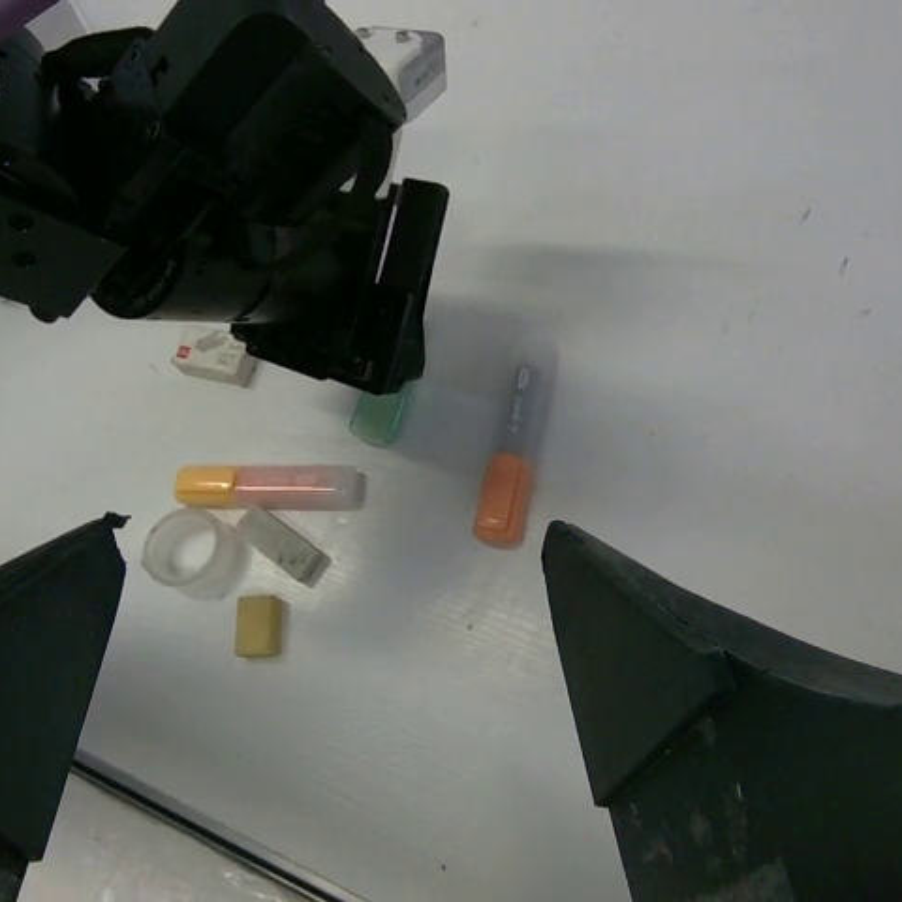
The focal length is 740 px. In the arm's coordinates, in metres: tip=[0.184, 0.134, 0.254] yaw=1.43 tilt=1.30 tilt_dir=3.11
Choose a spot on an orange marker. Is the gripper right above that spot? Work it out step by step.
Orange marker: at (506, 489)
Where the gripper would land: (531, 673)
Error right in the picture ≈ -0.002 m
Error up in the picture ≈ 0.089 m
Picture right, in the arm's axes = (cos(yaw), sin(yaw)) = (cos(1.43), sin(1.43)) = (0.140, 0.990)
Picture up, in the arm's axes = (-sin(yaw), cos(yaw)) = (-0.990, 0.140)
Move = error right * picture right + error up * picture up = -0.002 * (0.140, 0.990) + 0.089 * (-0.990, 0.140) = (-0.088, 0.010) m
Goal = tip + move = (0.184, 0.134) + (-0.088, 0.010) = (0.096, 0.144) m
Distance to move = sqrt((-0.088)^2 + 0.010^2) = 0.089 m
Lined up (within 0.02 m)? 0.089 >= 0.02, so no
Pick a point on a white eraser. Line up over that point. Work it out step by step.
White eraser: at (211, 356)
Where the gripper would land: (531, 673)
Error right in the picture ≈ -0.184 m
Error up in the picture ≈ 0.202 m
Picture right, in the arm's axes = (cos(yaw), sin(yaw)) = (cos(1.43), sin(1.43)) = (0.140, 0.990)
Picture up, in the arm's axes = (-sin(yaw), cos(yaw)) = (-0.990, 0.140)
Move = error right * picture right + error up * picture up = -0.184 * (0.140, 0.990) + 0.202 * (-0.990, 0.140) = (-0.226, -0.154) m
Goal = tip + move = (0.184, 0.134) + (-0.226, -0.154) = (-0.042, -0.020) m
Distance to move = sqrt((-0.226)^2 + (-0.154)^2) = 0.273 m
Lined up before the move (within 0.02 m)? 0.273 >= 0.02, so no
